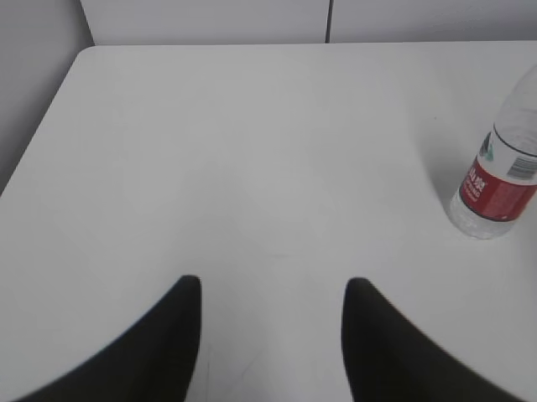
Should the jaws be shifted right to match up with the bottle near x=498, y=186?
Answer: Yes.
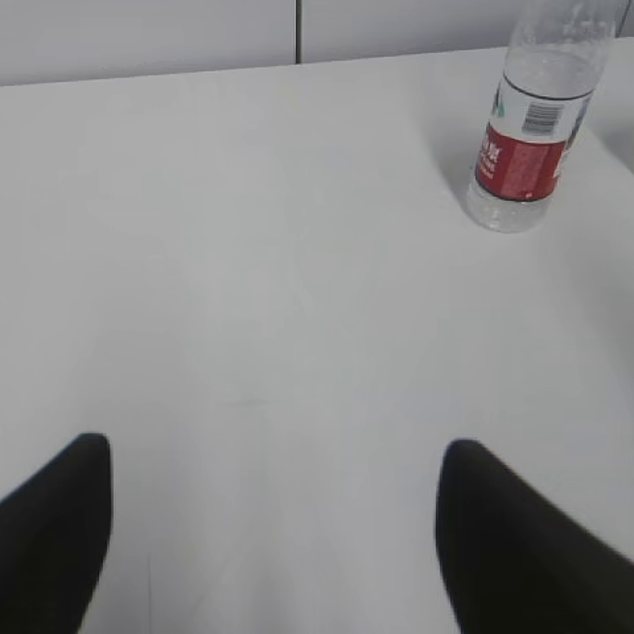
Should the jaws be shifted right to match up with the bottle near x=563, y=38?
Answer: Yes.
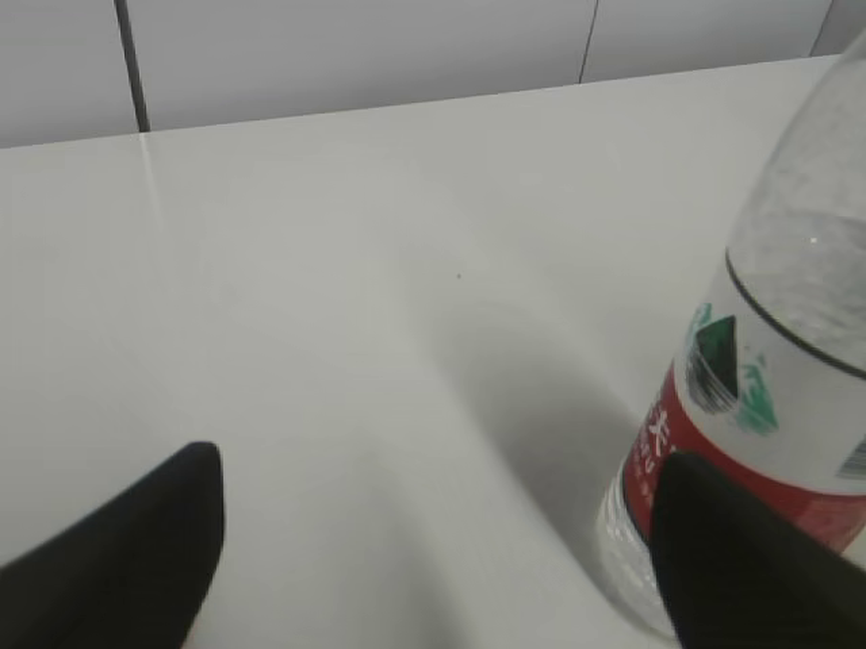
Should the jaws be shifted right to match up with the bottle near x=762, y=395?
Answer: Yes.
